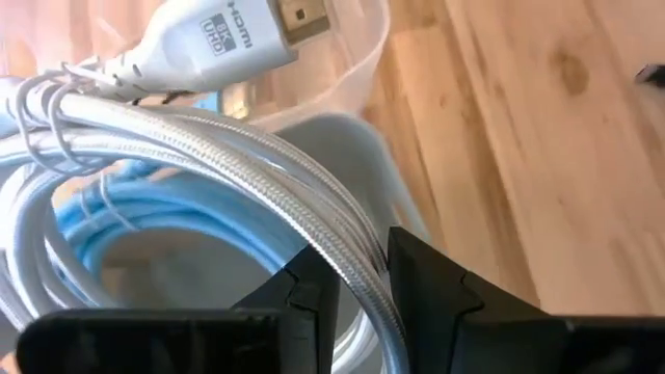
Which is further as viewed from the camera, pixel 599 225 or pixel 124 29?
pixel 124 29

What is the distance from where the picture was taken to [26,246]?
0.12m

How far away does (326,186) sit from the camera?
0.315ft

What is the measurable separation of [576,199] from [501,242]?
0.05 meters

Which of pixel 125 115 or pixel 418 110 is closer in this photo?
pixel 125 115

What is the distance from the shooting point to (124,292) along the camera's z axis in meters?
0.21

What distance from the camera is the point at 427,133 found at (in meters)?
0.22

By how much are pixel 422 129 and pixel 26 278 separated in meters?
0.21

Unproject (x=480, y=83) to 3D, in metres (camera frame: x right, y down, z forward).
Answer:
(0.098, -0.071, 0.224)

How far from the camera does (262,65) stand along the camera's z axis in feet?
0.34

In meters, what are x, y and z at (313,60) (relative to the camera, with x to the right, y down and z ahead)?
(-0.015, -0.090, 0.235)

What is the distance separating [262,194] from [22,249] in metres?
0.10

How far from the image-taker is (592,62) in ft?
0.72

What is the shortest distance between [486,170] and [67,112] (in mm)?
209

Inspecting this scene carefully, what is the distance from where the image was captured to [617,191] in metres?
0.20

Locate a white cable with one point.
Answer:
[260, 165]

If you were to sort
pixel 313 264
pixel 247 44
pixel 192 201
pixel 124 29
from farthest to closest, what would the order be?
pixel 124 29 → pixel 192 201 → pixel 247 44 → pixel 313 264

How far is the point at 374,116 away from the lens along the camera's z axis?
8.88 inches
